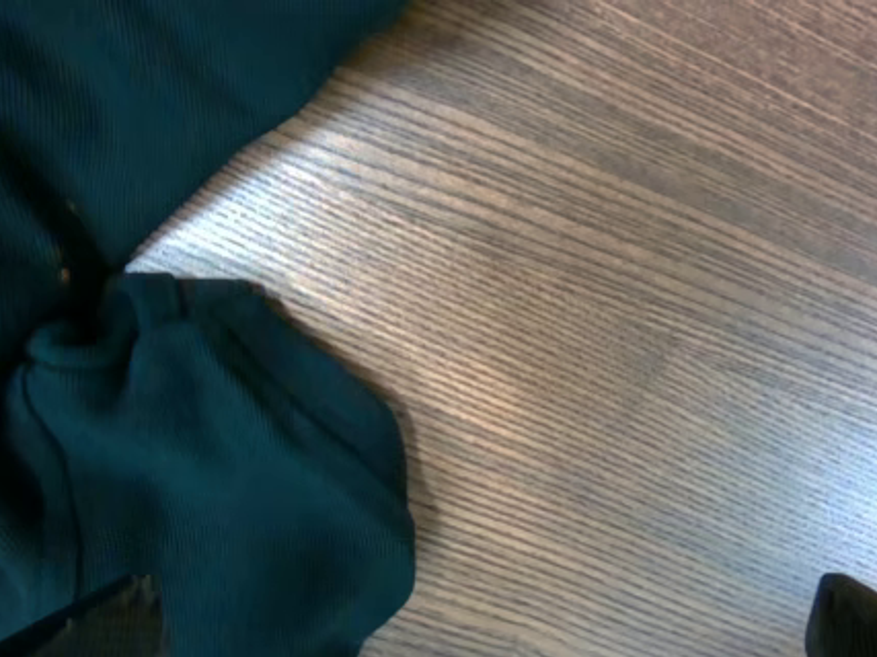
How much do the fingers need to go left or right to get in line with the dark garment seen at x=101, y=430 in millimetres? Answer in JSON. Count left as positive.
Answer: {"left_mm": 80}
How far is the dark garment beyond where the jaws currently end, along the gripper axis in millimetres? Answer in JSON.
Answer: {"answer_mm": 46}
